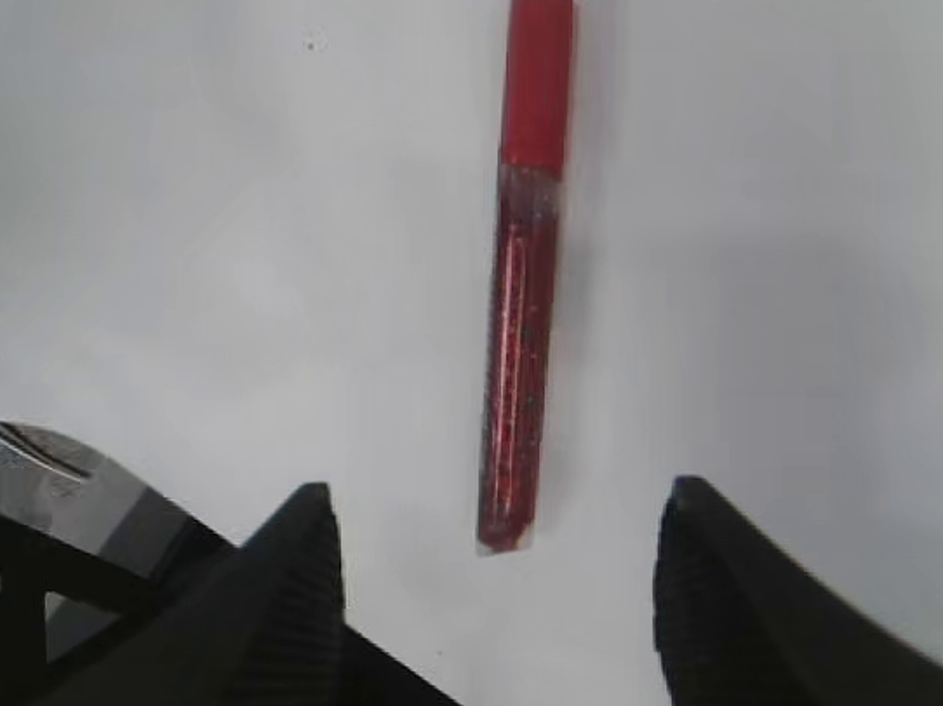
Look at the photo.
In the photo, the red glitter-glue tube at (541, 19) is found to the right of the gripper.
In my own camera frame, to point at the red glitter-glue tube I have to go up.
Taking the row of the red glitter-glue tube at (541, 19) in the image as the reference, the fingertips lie below it.
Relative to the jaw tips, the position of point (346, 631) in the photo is lower.
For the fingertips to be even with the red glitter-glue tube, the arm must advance 71 millimetres.
